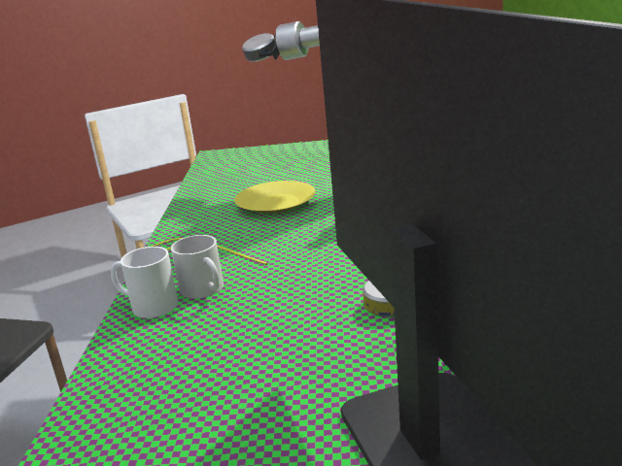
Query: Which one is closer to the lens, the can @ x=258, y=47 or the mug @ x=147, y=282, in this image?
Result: mug
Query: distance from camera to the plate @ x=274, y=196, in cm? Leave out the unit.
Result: 158.1
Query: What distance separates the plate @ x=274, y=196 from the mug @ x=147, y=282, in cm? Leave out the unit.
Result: 55.5
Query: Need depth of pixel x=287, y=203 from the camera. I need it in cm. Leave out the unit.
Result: 153.2
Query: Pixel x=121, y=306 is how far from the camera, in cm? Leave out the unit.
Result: 116.1
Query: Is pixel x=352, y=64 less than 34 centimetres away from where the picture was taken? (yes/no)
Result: no
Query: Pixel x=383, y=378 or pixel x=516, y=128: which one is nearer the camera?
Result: pixel x=516, y=128
